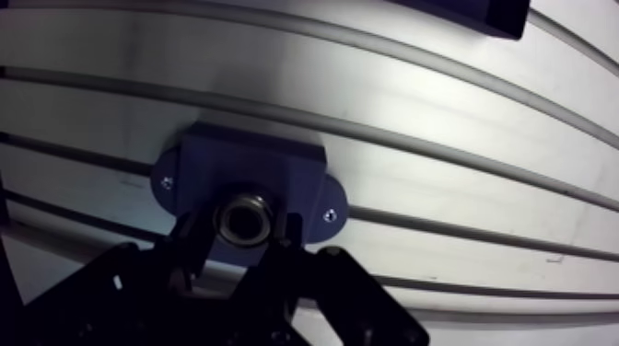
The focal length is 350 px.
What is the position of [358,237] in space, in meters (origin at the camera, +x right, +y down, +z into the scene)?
(0.034, 0.036, 0.224)

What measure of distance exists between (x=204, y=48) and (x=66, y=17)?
3.77 inches

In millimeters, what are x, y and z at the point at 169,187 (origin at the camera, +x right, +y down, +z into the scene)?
(-80, 3, 197)

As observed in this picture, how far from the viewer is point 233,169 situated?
0.178m

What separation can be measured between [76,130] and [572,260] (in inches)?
15.73

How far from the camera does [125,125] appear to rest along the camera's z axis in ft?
0.625

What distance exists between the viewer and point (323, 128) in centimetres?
19.8

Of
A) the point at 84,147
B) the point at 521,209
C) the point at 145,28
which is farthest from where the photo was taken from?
the point at 521,209

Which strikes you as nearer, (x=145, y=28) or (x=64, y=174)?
(x=145, y=28)

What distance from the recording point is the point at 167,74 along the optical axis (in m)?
0.179

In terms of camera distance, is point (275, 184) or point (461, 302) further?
point (461, 302)

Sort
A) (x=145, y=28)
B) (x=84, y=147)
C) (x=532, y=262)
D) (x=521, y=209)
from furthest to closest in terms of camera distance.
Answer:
(x=532, y=262), (x=521, y=209), (x=84, y=147), (x=145, y=28)

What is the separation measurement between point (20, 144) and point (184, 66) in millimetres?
149

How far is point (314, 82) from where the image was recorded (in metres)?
0.182

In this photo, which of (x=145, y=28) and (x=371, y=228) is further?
(x=371, y=228)

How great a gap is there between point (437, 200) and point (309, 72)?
0.112 metres

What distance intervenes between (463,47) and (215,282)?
22.1 centimetres

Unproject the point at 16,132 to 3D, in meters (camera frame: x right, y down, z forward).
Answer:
(-0.209, -0.036, 0.189)

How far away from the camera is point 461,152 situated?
0.205 meters

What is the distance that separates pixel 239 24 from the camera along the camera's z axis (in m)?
0.168

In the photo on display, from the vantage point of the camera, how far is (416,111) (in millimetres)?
189

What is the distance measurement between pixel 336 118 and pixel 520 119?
0.387 feet

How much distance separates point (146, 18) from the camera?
16.5 cm
